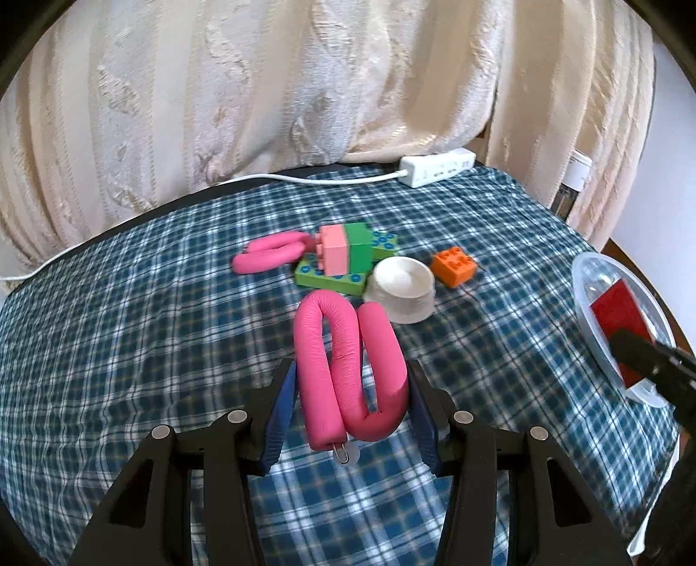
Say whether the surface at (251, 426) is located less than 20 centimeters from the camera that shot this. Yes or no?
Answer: yes
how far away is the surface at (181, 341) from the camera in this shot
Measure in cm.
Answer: 19.4
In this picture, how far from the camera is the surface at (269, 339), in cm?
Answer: 20.1
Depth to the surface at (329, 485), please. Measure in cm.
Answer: 13.1
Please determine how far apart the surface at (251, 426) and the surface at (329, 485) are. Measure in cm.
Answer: 9.3
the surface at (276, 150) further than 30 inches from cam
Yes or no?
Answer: no
